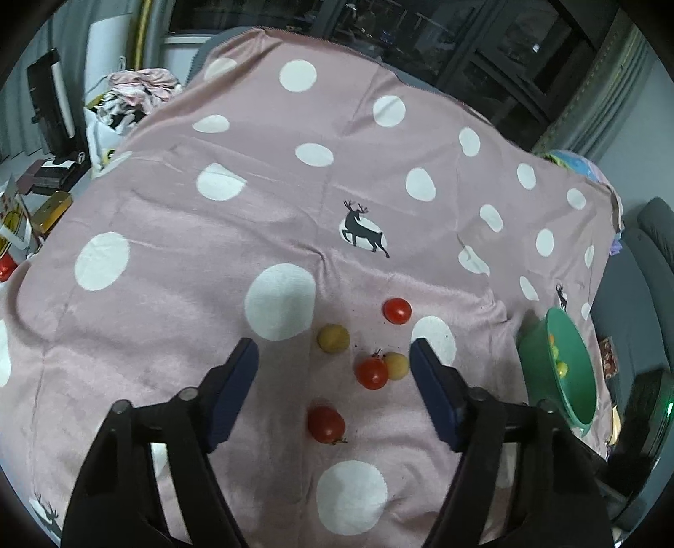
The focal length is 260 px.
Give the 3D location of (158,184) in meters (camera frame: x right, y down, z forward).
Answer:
(-0.222, -0.113, 0.249)

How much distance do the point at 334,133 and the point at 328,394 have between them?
434mm

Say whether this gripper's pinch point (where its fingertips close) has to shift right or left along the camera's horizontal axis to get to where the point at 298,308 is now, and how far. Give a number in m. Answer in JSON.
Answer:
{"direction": "left", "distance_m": 0.032}

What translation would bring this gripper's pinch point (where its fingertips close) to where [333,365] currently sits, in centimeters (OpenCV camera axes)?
(-0.4, 4.4, 8.9)

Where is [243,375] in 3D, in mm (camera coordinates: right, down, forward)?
(-36, 38, 89)

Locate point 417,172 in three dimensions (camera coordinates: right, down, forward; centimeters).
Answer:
(14.8, -19.3, 43.9)

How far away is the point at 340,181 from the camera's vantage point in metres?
0.386

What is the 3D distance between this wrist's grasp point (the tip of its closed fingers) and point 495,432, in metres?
0.090

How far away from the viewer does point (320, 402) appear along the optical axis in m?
0.194

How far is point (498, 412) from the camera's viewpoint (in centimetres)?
6.0

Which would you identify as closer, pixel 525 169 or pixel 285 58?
pixel 285 58

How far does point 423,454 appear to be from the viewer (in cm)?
19.1

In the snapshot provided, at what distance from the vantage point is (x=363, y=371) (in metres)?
0.210

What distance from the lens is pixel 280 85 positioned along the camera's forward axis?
37.6 cm

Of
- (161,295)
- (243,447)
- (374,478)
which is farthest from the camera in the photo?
(161,295)

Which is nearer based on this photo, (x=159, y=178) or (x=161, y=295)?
(x=161, y=295)

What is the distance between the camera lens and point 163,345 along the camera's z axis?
169 millimetres

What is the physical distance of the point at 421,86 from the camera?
440 mm

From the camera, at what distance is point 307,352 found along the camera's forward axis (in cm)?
18.7

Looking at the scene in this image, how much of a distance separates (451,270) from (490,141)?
0.391 metres

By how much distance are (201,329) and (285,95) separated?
426 mm

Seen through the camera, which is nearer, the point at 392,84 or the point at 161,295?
the point at 161,295

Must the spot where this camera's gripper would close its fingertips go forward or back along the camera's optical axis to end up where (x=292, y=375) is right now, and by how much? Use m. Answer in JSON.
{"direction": "forward", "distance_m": 0.046}

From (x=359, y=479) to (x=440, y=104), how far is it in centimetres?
62.8

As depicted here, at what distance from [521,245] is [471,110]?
0.343 m

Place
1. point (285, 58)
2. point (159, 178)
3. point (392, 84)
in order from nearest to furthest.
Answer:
point (159, 178), point (285, 58), point (392, 84)

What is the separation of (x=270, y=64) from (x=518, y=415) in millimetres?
559
